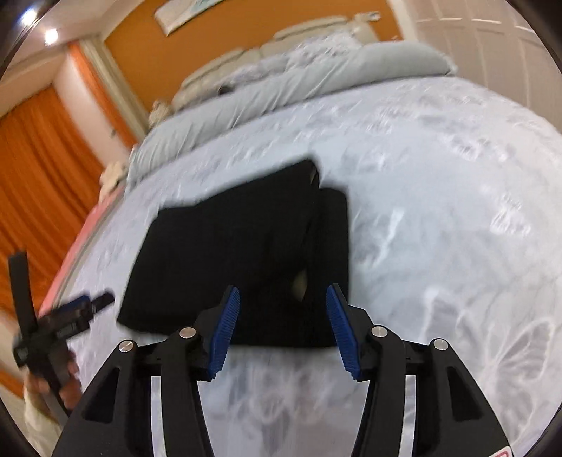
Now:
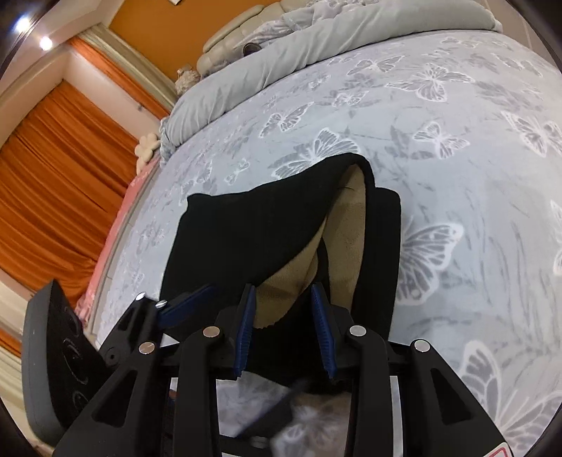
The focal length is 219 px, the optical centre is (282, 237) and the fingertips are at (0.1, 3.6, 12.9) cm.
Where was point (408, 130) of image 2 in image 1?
[357, 155]
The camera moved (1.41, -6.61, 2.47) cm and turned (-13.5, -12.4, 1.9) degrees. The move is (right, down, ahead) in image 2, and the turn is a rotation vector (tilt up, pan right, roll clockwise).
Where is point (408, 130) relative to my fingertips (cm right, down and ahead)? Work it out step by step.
Match in image 1: (357, 155)
Lens distortion: too large to triangulate
Depth ≈ 22.0 cm
Right of the camera ≈ 16.1 cm
Down from the camera ≈ -13.5 cm
From the fingertips = (right, down, depth) - fingertips = (16.1, -13.5, 22.0) - (0.1, 3.6, 12.9) = (16.0, -17.1, 9.1) cm
Is that point where the fingertips would close? no
